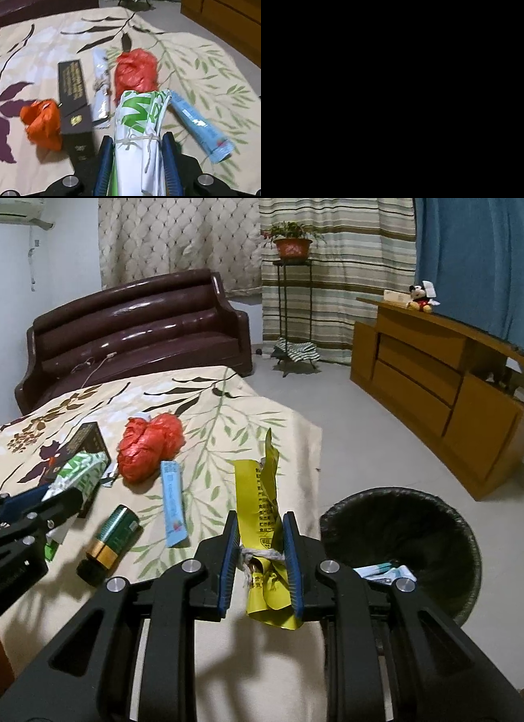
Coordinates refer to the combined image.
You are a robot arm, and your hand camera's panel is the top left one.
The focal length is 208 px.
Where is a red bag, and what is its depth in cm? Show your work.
Pixel: (136, 72)
Edges: (114, 76), (158, 76)
Size in the image = 158 - 114 = 44 px
True size ≈ 4.5 cm
Distance = focal length × true size / size in the image = 208 × 4.5 / 44 = 21.3 cm
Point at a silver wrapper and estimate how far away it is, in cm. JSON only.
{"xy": [100, 86], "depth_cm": 22.6}
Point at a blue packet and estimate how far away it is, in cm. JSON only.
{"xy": [199, 126], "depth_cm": 18.4}
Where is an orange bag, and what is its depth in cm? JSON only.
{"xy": [43, 121], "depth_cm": 15.6}
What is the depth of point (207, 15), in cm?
158.6
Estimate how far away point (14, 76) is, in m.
0.257
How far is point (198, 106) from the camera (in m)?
0.218
